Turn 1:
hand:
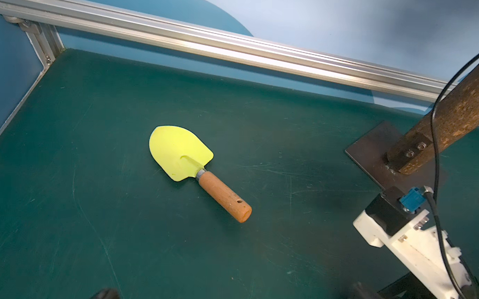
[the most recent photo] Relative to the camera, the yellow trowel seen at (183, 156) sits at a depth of 0.334 metres.
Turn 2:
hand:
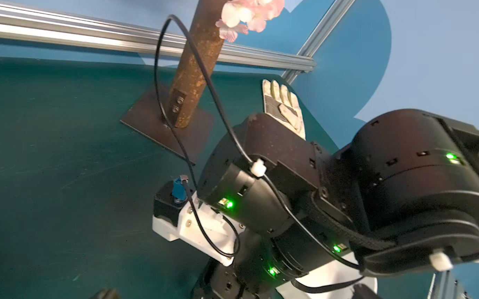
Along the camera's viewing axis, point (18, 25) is 0.295 metres out.
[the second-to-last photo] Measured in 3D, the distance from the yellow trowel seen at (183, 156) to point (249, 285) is 0.177 metres.
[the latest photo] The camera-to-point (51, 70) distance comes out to 0.364 metres.
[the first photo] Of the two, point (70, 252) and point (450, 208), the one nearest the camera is point (70, 252).
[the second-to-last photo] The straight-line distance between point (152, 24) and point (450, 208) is 0.547 metres.
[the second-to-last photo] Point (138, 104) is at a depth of 0.379 metres.
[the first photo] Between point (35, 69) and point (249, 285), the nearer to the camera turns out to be point (249, 285).
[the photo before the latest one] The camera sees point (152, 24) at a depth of 0.366 metres.
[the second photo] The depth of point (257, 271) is 0.206 metres.
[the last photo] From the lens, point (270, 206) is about 0.153 metres away.
